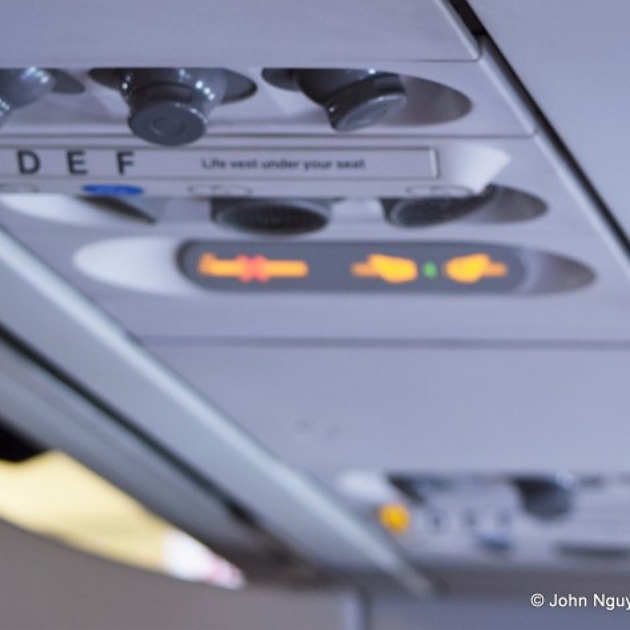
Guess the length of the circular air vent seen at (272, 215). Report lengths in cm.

4.4 cm

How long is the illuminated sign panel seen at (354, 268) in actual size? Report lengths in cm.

13.9 cm

